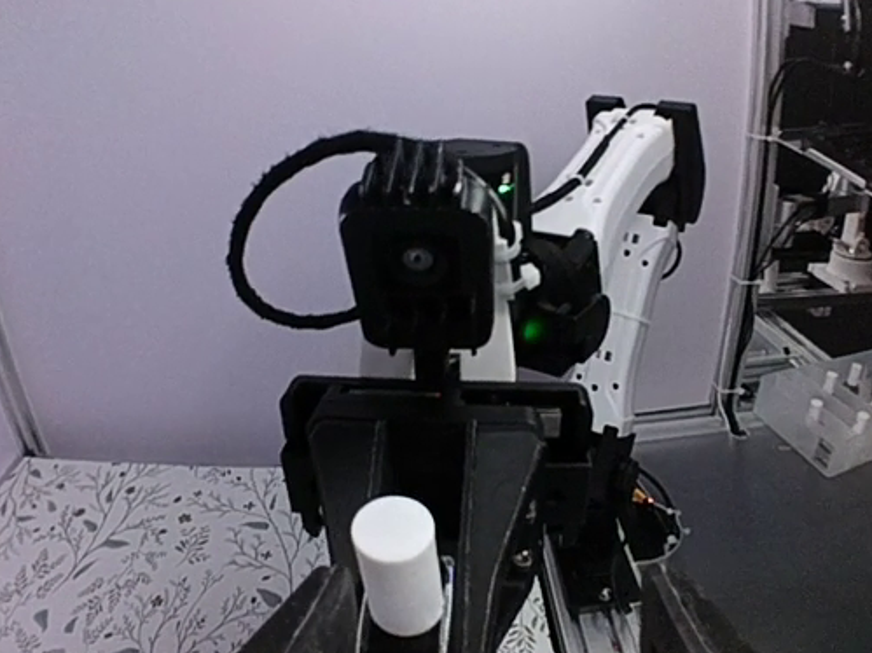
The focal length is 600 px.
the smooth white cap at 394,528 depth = 102 mm.
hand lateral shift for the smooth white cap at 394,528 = 19 mm left.
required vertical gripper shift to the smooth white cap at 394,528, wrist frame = 5 mm up.
